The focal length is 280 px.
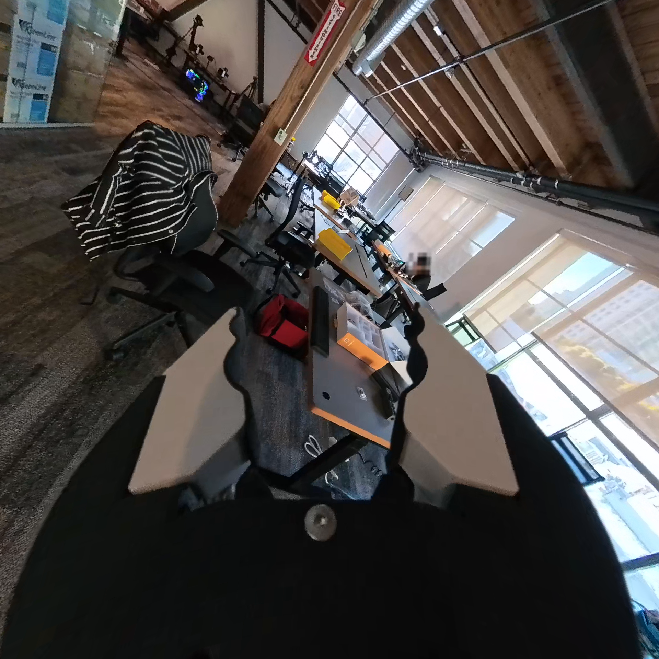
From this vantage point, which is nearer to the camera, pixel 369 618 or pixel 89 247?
pixel 369 618

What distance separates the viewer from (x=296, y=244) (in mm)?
2599

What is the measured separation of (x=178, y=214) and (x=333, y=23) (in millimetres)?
2465

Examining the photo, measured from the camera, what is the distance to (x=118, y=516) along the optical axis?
0.180 feet

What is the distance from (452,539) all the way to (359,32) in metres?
3.50

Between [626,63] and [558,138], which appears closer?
[626,63]

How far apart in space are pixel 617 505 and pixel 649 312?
7.214ft

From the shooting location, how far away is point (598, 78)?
2423 millimetres

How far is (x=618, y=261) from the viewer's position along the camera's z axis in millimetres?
3593

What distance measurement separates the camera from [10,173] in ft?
5.56

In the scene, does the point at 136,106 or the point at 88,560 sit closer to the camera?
the point at 88,560

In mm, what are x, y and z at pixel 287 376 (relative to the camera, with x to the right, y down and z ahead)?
(-321, 358, 2095)

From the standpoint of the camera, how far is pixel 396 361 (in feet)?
4.78

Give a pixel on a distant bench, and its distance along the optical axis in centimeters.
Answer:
[342,388], 115.5 centimeters

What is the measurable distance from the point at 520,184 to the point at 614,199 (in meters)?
1.86

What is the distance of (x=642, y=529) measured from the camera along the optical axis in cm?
258.8

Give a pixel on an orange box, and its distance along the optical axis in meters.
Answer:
[360,344], 1.395 meters

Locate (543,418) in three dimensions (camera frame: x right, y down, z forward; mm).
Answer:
(2812, 1168, 3639)

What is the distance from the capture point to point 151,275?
1.23m
